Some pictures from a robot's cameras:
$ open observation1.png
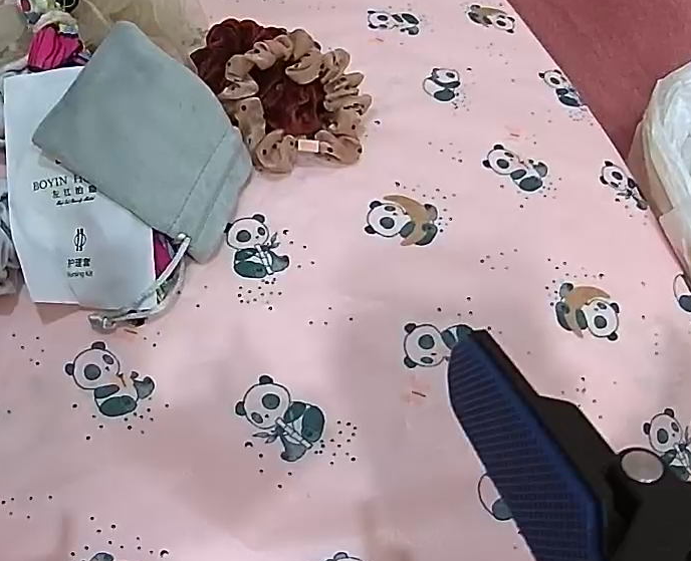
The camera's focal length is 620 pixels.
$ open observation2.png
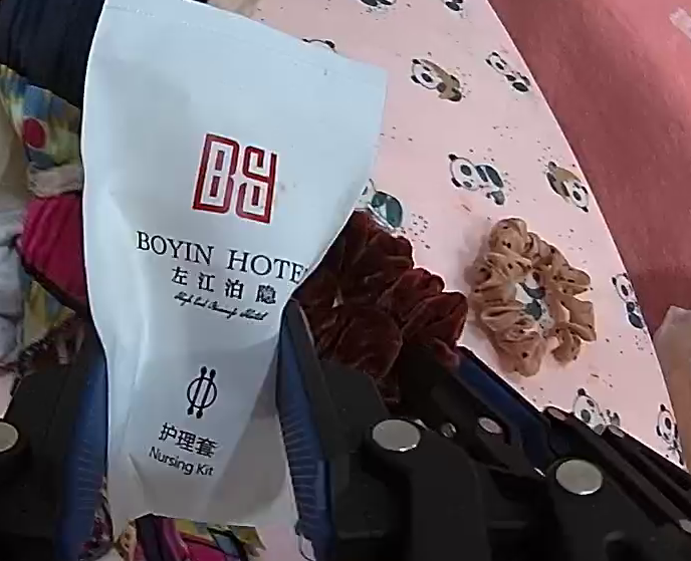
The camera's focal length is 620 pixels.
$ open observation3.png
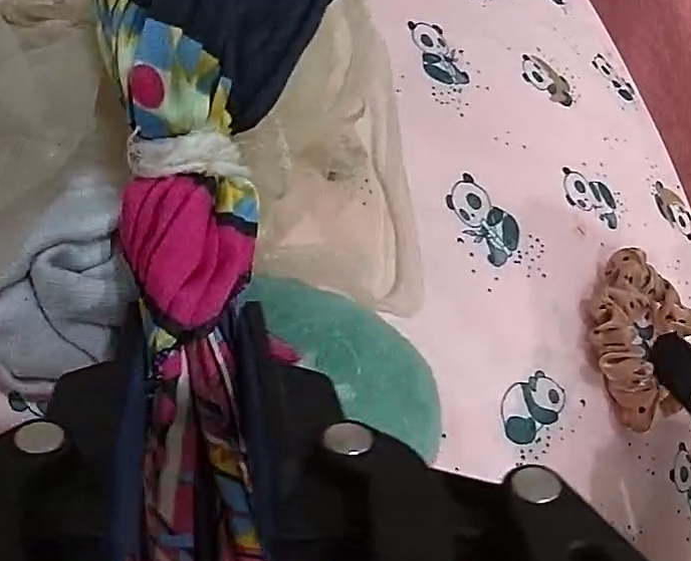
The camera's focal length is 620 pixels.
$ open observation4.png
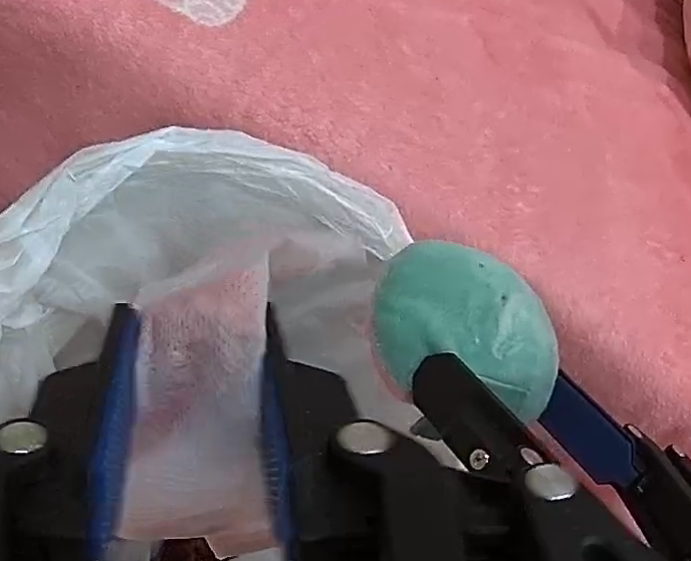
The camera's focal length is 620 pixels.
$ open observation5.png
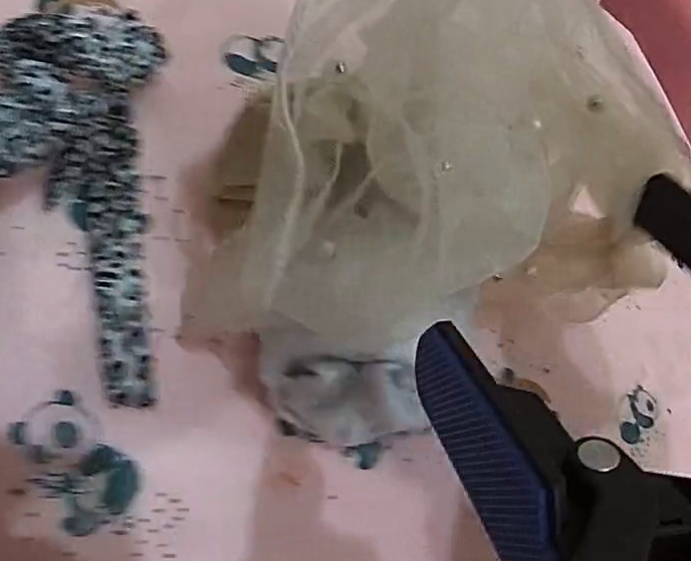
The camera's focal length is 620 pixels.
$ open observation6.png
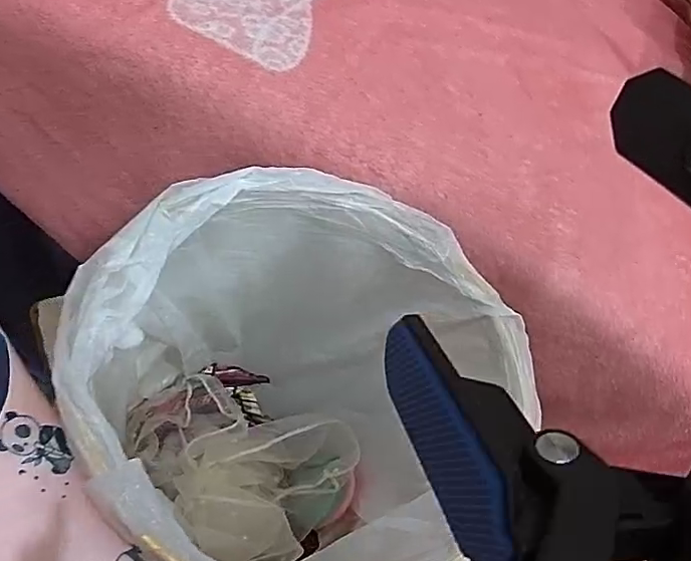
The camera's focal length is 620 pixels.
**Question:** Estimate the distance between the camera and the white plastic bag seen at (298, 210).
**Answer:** 36.7 cm

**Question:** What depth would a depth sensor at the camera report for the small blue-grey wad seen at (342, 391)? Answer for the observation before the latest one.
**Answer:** 16.9 cm

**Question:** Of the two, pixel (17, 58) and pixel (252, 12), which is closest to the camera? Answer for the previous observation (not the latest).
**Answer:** pixel (17, 58)

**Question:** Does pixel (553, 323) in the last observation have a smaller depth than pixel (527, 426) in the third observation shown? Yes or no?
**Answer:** no

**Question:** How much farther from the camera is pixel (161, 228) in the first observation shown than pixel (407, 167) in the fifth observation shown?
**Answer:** 11.0 cm

